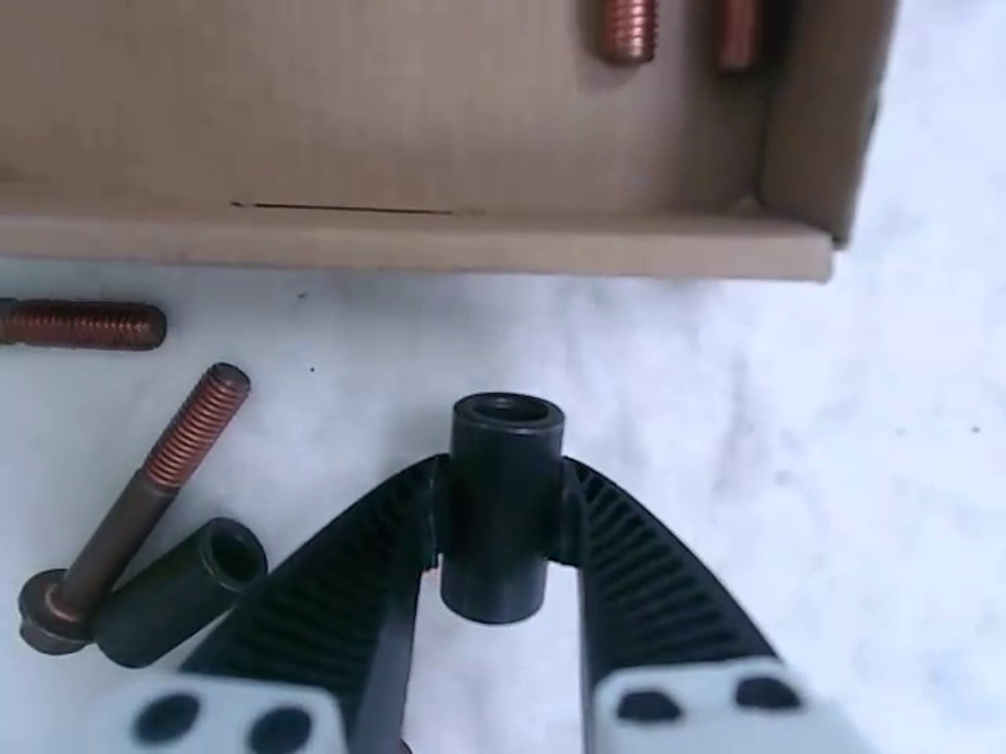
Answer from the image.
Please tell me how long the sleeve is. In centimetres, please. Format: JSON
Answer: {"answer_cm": 4.1}
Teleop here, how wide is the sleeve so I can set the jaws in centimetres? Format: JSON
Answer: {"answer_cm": 1.8}
